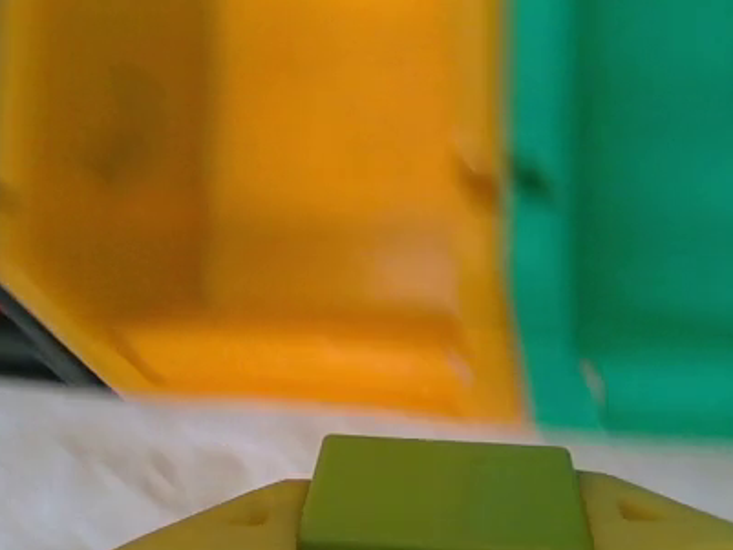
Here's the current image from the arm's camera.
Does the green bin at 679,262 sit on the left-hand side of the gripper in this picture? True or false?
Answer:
False.
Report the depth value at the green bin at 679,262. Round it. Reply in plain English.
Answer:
Roughly 0.19 meters from the viewpoint.
